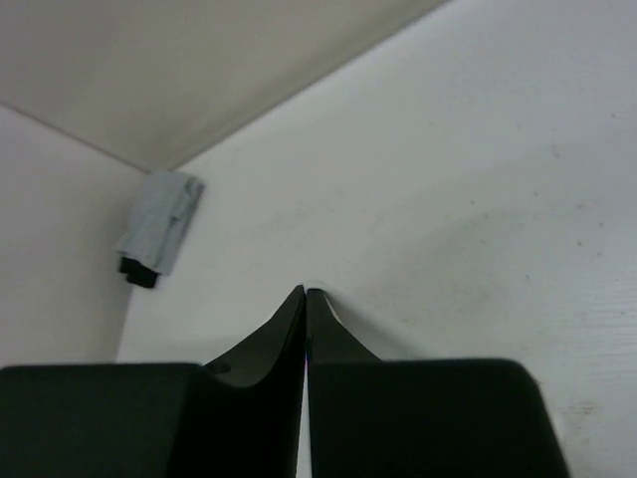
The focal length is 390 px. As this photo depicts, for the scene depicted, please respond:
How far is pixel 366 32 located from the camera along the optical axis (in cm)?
53.0

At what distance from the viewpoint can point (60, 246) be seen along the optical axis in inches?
29.94

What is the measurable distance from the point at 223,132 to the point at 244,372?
0.72m

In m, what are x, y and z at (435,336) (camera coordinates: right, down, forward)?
(0.100, 0.081, 0.339)

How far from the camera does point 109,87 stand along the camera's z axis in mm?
654

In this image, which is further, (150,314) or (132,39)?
(150,314)

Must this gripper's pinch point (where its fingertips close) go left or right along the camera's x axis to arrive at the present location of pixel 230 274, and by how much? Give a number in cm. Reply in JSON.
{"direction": "left", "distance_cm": 12.6}

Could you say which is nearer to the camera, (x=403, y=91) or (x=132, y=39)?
(x=403, y=91)

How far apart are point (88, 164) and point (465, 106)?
782 mm

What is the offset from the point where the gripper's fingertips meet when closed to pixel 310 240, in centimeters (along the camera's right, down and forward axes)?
(-0.8, -2.2, 33.4)

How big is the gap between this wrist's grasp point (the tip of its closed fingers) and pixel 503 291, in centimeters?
22.5

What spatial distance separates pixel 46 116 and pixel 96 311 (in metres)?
0.39

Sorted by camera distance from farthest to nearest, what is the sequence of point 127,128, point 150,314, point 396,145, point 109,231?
1. point 109,231
2. point 127,128
3. point 150,314
4. point 396,145

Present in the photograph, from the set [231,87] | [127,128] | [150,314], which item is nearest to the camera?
[231,87]

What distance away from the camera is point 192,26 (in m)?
0.53

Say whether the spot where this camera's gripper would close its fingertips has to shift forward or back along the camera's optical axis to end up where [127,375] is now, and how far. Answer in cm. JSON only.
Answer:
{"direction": "back", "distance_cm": 11.6}

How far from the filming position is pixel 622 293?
26.2 centimetres

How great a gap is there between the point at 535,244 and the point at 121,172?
0.87 metres

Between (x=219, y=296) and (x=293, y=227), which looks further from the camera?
(x=219, y=296)

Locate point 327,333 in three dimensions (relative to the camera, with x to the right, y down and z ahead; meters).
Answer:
(0.002, 0.023, 0.098)

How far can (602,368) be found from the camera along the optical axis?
25.6 cm

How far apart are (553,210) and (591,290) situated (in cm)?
6.9

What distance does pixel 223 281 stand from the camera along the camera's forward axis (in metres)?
0.58

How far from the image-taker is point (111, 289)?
822mm

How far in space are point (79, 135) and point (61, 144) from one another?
1.75 inches

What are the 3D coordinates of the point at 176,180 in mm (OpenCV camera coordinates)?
(-268, -115, 729)

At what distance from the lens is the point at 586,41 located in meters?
0.34
